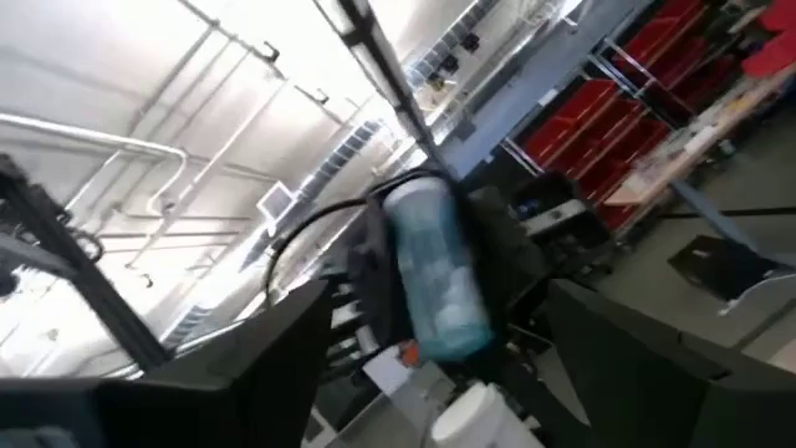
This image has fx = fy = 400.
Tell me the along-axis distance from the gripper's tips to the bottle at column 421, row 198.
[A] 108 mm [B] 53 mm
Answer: [B]
